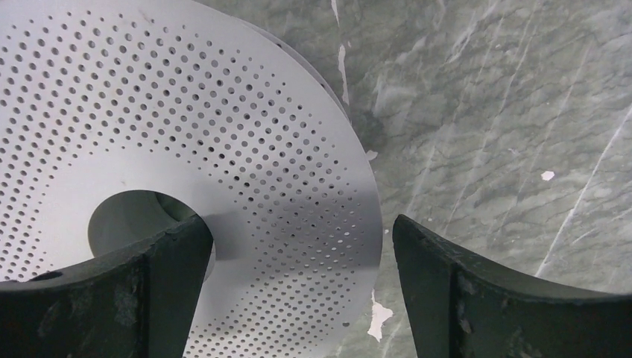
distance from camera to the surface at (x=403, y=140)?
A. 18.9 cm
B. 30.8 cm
A. 18.9 cm

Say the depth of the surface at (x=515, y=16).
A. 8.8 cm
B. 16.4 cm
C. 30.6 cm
B. 16.4 cm

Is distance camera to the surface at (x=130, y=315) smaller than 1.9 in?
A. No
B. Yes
A. No

